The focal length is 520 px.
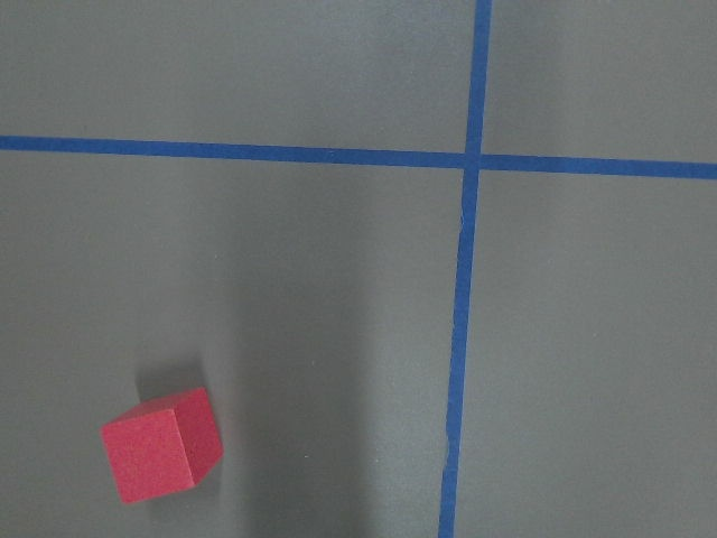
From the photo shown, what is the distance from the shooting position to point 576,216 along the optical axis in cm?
34.0

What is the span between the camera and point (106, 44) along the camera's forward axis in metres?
0.358

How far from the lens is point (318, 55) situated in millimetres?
348

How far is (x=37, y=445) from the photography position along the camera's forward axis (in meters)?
0.377

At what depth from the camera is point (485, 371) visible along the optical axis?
350 mm

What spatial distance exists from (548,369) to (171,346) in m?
0.260

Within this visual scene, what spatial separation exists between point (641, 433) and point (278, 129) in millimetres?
318

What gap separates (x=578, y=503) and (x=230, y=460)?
242 mm

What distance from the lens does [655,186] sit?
33.5cm

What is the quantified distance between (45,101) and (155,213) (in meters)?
0.112

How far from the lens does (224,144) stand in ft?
1.163

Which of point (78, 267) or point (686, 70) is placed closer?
point (686, 70)

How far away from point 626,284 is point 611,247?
0.087ft

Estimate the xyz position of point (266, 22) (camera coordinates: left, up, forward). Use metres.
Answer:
(0.063, 0.165, 0.349)

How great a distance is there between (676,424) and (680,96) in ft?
0.703

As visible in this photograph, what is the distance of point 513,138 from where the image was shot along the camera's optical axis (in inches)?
13.40

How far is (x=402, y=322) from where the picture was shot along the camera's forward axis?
0.353 meters

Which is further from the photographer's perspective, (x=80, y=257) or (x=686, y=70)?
(x=80, y=257)

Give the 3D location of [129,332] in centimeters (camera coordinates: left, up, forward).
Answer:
(16.3, -4.6, 36.7)

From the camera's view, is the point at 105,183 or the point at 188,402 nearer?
the point at 188,402

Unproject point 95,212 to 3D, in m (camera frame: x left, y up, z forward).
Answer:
(0.186, 0.039, 0.365)
